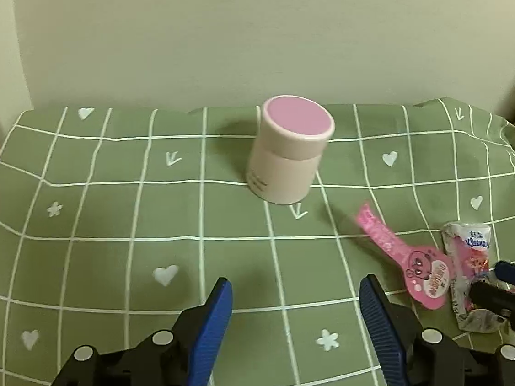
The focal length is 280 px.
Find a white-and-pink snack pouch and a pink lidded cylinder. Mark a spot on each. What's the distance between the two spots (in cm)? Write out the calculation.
White-and-pink snack pouch: pixel (468, 262), depth ≈ 20.5 cm
Pink lidded cylinder: pixel (288, 155), depth ≈ 17.1 cm
Difference across the image ≈ 17.0 cm
Depth difference = 20.5 - 17.1 = 3.4 cm
Distance = sqrt(difference across the image^2 + depth difference^2) = sqrt(17.0^2 + 3.4^2) = 17.3 cm
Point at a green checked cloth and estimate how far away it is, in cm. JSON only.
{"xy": [115, 244], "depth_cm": 15.6}
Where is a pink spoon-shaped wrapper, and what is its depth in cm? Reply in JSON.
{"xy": [417, 262], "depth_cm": 18.8}
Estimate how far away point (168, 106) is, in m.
0.227
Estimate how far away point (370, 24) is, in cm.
19.9
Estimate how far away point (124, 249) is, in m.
0.156
